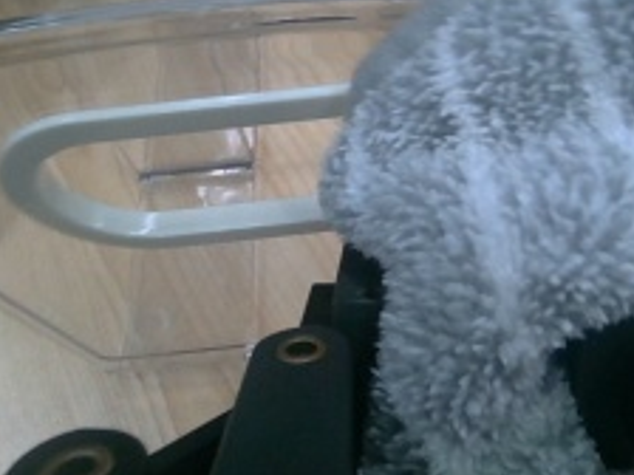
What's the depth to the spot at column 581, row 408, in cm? 7.6
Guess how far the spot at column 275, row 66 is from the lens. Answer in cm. 27.8
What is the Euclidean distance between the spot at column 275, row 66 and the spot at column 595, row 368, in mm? 230
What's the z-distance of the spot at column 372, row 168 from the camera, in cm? 8.1
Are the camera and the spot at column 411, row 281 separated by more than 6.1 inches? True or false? False
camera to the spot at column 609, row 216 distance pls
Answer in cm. 6.8
